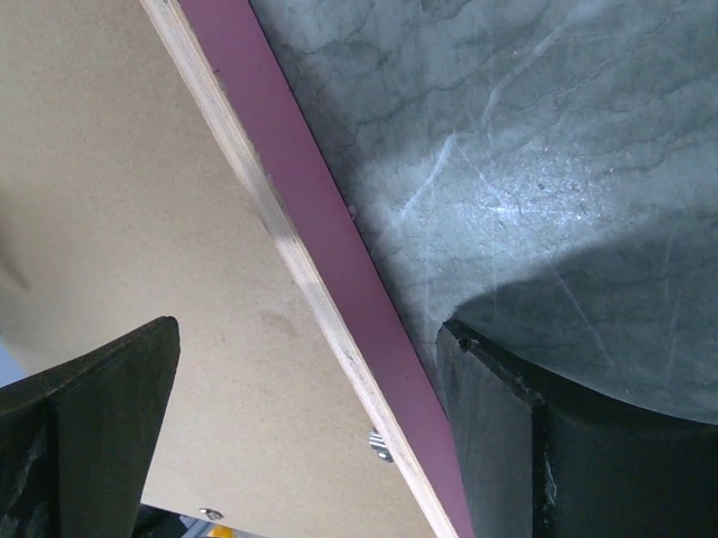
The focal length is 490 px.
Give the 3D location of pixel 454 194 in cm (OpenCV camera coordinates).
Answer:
(2.3, -1.8, 12.2)

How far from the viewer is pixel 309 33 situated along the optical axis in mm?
120

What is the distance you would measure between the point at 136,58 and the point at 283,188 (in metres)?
0.06

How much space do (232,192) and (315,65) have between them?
0.158 ft

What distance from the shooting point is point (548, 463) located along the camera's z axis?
0.08 meters

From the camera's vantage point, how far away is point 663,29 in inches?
3.05

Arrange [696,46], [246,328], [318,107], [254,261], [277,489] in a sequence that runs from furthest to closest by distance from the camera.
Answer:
[277,489] → [246,328] → [254,261] → [318,107] → [696,46]

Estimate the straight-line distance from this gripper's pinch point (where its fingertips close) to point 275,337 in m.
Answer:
0.04

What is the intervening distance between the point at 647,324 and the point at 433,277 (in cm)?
5.5

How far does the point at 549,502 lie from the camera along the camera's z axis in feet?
0.25

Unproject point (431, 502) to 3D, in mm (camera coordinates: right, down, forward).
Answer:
(26, 85, 178)

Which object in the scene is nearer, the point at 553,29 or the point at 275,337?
the point at 553,29

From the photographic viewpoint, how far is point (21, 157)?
200 mm

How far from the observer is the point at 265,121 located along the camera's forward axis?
0.13 metres

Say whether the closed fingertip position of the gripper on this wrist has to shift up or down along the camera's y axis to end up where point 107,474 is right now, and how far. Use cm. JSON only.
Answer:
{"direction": "down", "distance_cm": 2.5}

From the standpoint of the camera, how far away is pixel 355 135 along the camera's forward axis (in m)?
0.13

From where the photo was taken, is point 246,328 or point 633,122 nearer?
point 633,122

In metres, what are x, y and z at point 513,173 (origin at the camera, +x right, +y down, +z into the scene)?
(0.033, -0.021, 0.108)

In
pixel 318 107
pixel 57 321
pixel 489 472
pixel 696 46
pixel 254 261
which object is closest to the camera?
pixel 696 46

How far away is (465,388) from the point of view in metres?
0.12

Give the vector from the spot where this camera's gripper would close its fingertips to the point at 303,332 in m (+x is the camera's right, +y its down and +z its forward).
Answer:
(-0.004, 0.004, 0.024)

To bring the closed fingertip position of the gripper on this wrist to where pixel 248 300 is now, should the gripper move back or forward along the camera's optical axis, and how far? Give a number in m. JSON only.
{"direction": "forward", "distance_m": 0.030}

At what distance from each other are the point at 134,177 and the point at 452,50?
12.4 centimetres

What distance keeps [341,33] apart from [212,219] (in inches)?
3.04

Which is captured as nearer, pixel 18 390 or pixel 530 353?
pixel 18 390

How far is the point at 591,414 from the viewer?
7.5cm

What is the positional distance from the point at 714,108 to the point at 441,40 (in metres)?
0.05
